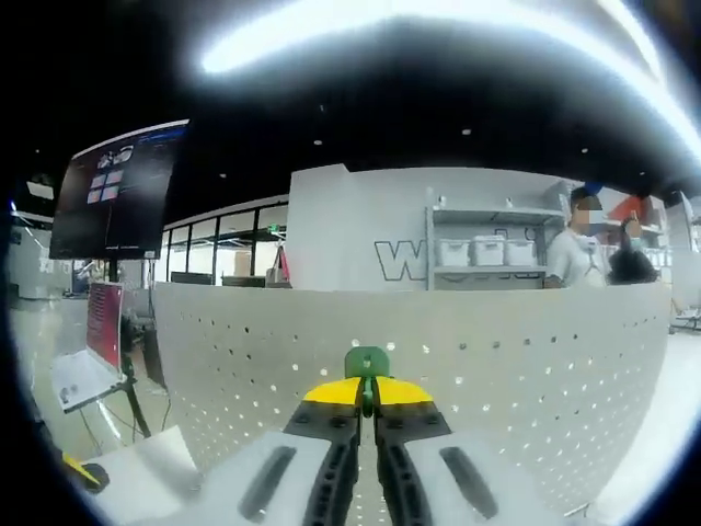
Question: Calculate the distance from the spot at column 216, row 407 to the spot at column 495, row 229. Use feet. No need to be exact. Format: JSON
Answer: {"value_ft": 9}

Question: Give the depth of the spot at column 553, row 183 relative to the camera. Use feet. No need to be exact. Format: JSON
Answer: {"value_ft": 7}

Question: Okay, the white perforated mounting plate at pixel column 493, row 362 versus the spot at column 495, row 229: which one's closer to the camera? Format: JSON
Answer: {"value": "white perforated mounting plate at pixel column 493, row 362"}

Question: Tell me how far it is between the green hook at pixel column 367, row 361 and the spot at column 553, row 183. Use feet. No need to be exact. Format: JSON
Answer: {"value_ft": 11}

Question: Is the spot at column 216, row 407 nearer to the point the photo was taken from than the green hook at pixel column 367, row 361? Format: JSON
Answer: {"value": false}

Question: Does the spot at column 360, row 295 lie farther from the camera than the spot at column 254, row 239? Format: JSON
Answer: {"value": false}

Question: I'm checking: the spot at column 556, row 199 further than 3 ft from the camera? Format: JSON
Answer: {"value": true}

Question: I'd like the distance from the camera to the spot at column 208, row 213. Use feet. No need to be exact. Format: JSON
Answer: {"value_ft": 13}

